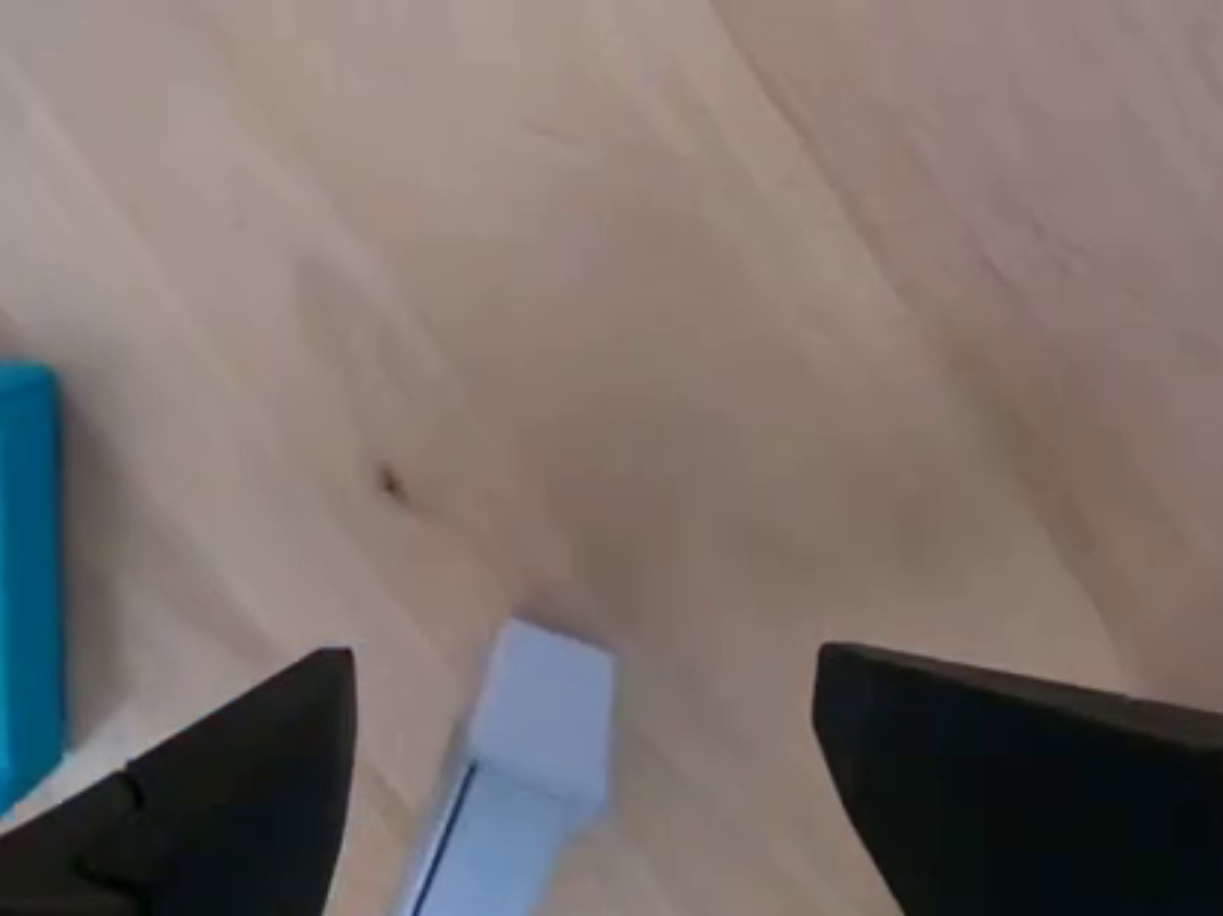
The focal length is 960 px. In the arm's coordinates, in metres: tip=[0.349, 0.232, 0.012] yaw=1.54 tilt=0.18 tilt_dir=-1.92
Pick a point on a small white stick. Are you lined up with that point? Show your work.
Small white stick: pixel (518, 796)
Spot straight below the gripper: (601, 683)
Gap right in the picture ~ -0.007 m
Gap up in the picture ~ -0.006 m
Picture right, in the arm's axes = (cos(yaw), sin(yaw)) = (cos(1.54), sin(1.54)) = (0.031, 1.000)
Picture up, in the arm's axes = (-sin(yaw), cos(yaw)) = (-1.000, 0.031)
Move = gap right * picture right + gap up * picture up = -0.007 * (0.031, 1.000) + (-0.006) * (-1.000, 0.031) = (0.006, -0.007) m
Goal = tip + move = (0.349, 0.232) + (0.006, -0.007) = (0.355, 0.225) m
Distance to move = sqrt(0.006**2 + (-0.007)**2) = 0.009 m
Lined up (within 0.02 m)? 0.009 < 0.02, so yes
